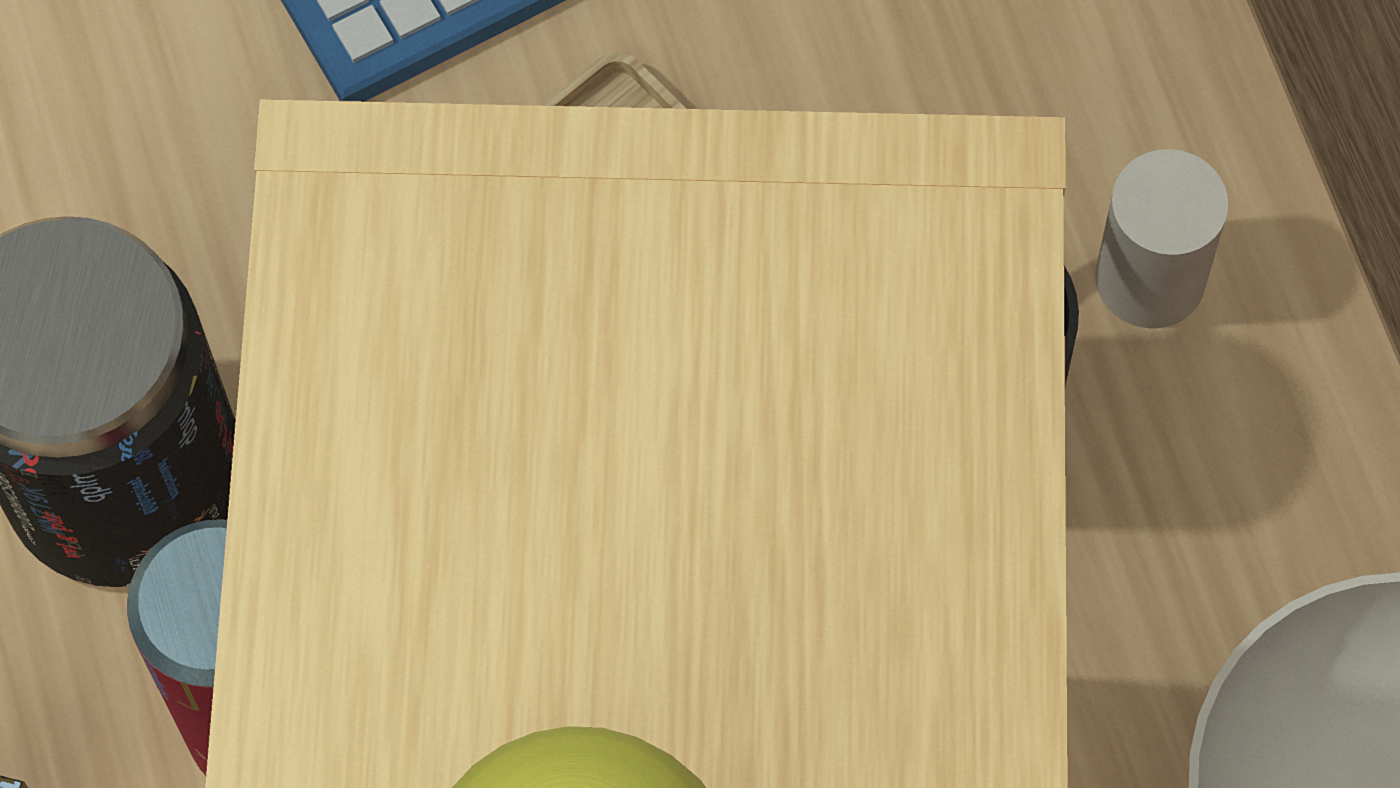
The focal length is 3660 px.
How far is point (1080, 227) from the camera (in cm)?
129.0
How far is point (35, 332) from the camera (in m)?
1.14
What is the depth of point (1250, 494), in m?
1.25
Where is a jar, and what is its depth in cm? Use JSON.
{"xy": [104, 400], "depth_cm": 112.6}
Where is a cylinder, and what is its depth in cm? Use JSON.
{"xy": [1160, 238], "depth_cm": 121.9}
